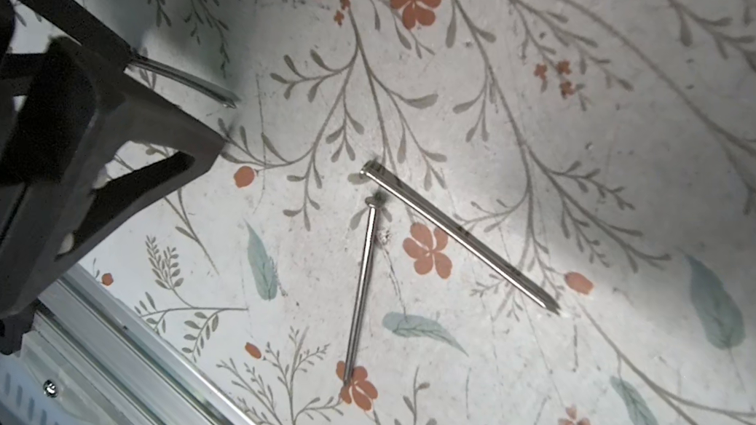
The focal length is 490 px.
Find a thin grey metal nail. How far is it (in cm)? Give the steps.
Position in the image: (373, 169)
Edges: (365, 164), (559, 308)
Apparent size = √((559 - 365)² + (308 - 164)²) = 242 px
Actual size ≈ 7.5 cm
Distance = focal length · actual size / apparent size = 490 · 7.5 / 242 = 15.2 cm
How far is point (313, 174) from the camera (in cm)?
17.6
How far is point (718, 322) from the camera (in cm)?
13.5
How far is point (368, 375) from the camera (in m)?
0.185
